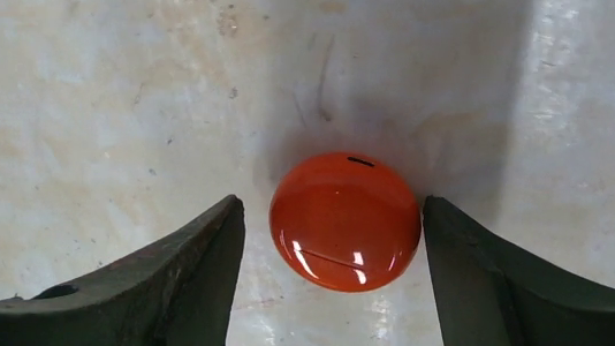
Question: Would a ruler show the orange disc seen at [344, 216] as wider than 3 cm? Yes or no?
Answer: Yes.

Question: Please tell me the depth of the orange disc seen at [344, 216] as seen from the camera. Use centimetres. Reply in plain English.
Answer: Depth: 13.9 cm.

